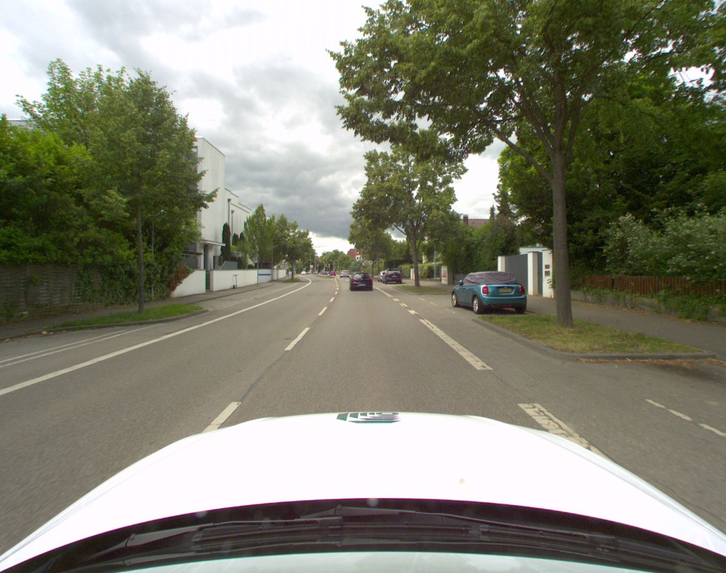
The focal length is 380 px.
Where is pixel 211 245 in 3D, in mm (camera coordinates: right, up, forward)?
(-14048, 3731, 34928)

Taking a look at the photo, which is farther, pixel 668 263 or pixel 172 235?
pixel 172 235

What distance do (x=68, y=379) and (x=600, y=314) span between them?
41.3 feet

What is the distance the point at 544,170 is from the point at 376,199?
18.8m

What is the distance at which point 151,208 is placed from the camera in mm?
13940

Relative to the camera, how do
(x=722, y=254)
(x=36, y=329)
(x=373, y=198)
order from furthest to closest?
1. (x=373, y=198)
2. (x=36, y=329)
3. (x=722, y=254)

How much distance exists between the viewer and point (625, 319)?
9987mm

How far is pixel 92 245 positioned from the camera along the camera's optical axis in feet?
47.8

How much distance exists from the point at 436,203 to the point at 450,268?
8.87 meters

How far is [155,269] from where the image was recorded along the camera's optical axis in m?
18.2

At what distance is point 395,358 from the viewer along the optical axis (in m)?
6.56

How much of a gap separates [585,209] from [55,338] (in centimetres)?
1708

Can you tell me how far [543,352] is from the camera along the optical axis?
22.4 ft

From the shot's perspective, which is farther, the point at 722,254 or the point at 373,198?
the point at 373,198

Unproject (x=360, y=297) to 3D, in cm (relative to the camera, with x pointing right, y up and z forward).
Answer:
(-15, -59, 2161)

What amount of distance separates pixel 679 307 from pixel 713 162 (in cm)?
450

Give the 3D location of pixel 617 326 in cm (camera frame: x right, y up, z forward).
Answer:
(600, -92, 897)

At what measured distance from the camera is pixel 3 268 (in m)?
11.0

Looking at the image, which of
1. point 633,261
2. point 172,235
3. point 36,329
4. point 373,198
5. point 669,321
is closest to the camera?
point 669,321

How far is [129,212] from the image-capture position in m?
13.2

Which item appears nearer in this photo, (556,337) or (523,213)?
(556,337)

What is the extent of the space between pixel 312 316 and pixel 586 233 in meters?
10.7

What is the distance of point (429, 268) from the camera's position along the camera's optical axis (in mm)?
40564
